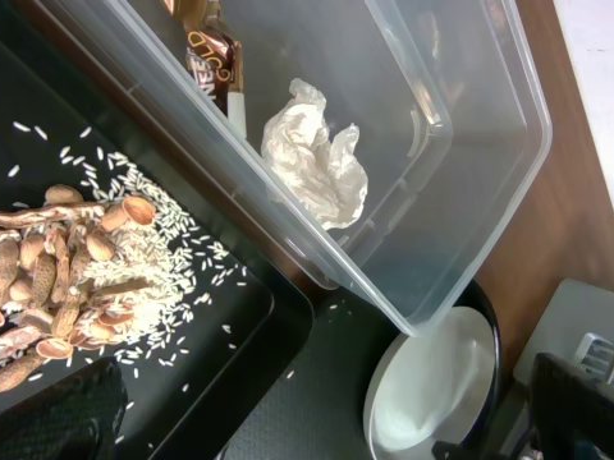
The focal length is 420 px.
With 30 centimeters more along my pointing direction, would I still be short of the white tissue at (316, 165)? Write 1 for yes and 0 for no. 0
